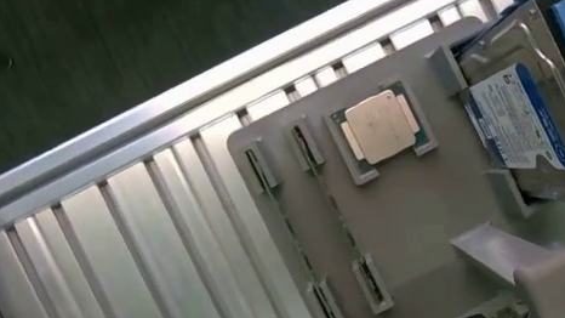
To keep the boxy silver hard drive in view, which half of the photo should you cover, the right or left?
left
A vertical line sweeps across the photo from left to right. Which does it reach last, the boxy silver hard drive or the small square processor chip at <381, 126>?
the boxy silver hard drive
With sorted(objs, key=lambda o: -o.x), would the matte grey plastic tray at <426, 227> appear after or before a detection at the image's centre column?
before
